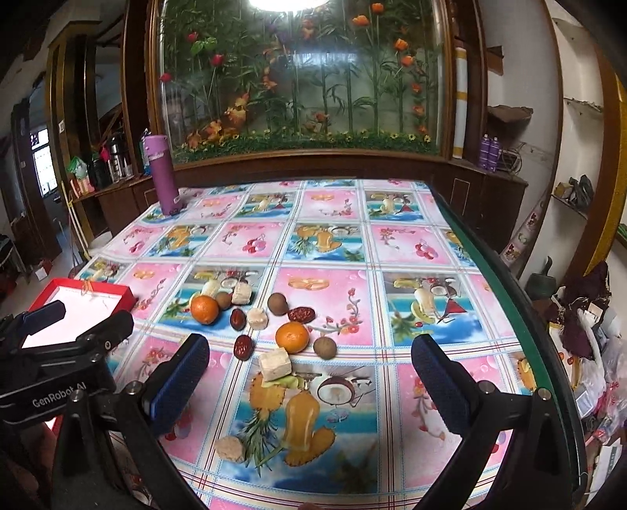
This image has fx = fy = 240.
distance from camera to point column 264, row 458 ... 14.5 centimetres
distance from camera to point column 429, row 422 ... 15.9 centimetres
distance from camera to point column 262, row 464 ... 13.9 centimetres
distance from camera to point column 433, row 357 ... 8.7 centimetres
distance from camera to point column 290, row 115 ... 118.3 centimetres
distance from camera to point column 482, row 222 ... 120.1 centimetres
